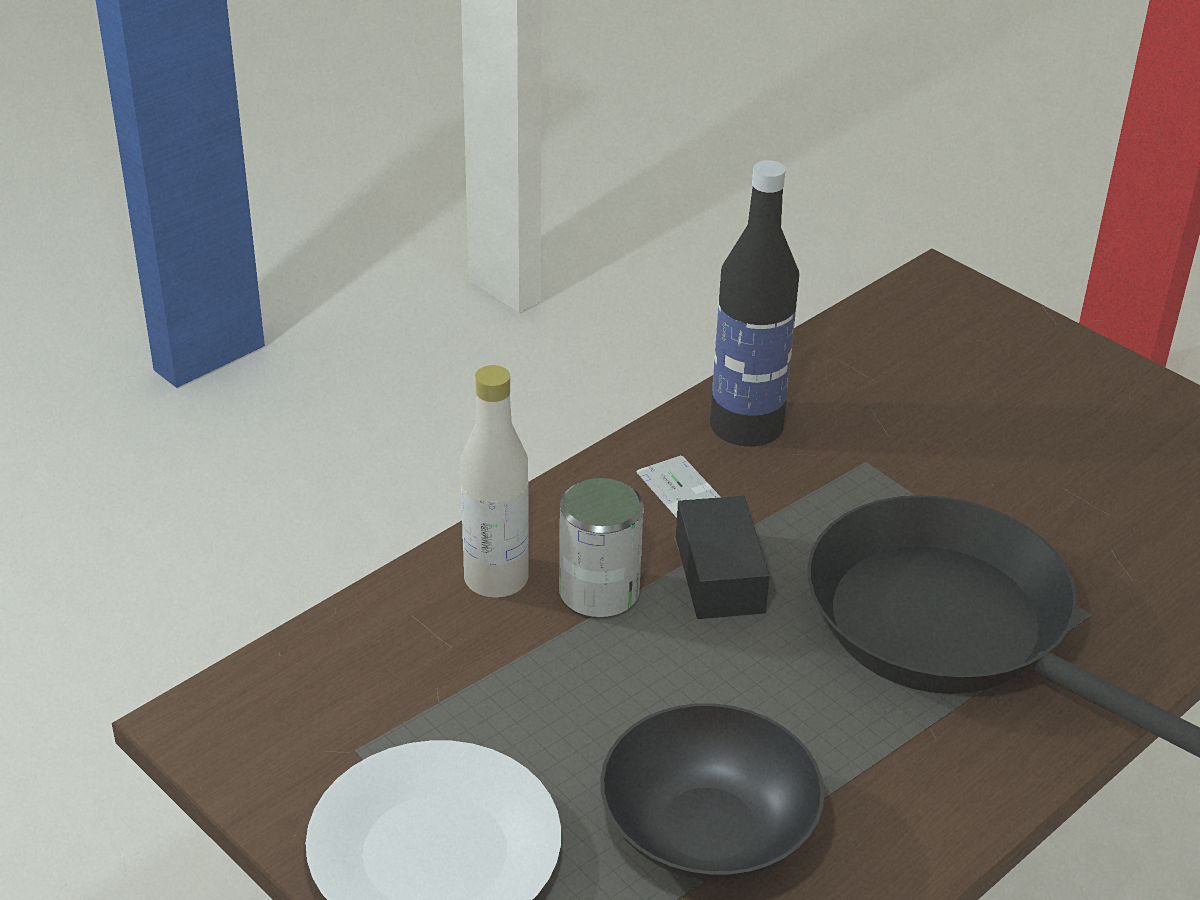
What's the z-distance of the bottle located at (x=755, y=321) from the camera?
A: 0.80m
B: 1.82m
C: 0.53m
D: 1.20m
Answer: B
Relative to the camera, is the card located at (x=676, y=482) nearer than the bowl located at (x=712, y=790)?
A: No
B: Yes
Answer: A
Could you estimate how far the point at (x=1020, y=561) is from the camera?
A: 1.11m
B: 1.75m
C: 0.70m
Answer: B
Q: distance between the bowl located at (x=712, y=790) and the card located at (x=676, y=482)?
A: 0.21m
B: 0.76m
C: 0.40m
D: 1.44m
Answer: C
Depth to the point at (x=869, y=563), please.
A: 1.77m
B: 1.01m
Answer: A
